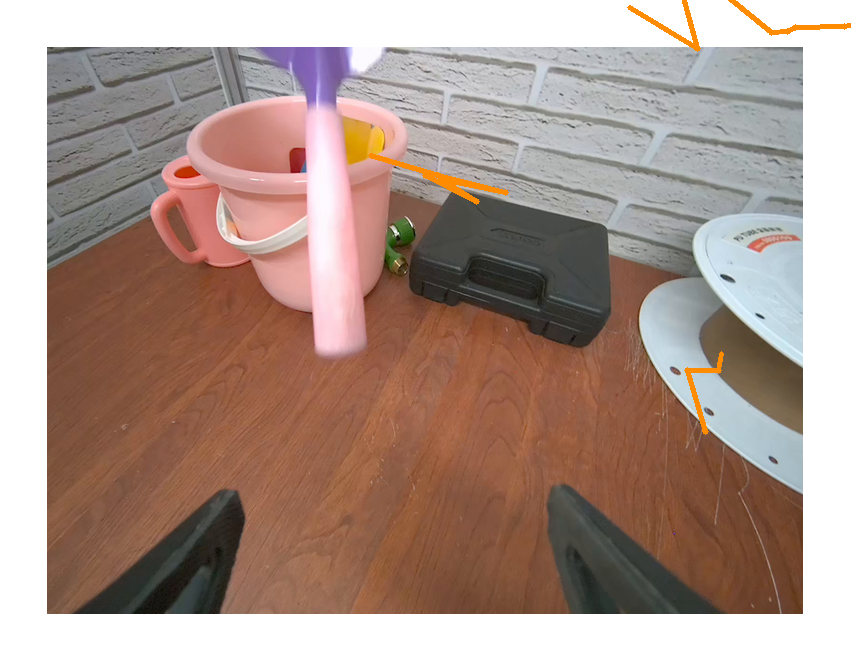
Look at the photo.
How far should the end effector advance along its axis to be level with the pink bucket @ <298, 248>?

264 millimetres

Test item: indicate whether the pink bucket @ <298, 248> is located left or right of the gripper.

Left

